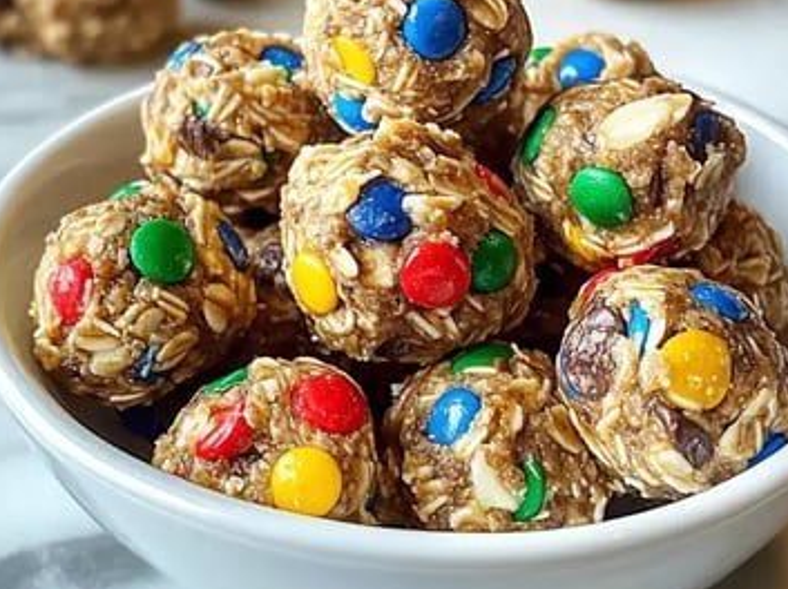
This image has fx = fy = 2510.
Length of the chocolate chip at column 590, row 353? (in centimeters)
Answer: ~1.5 cm.
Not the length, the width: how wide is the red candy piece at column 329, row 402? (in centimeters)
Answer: ~1.3 cm.
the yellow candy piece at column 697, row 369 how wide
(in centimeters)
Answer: ~1.3 cm.
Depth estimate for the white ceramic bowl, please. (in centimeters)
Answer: ~37.4 cm.
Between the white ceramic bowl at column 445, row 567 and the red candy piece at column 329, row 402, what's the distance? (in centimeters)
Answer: ~3.9 cm.
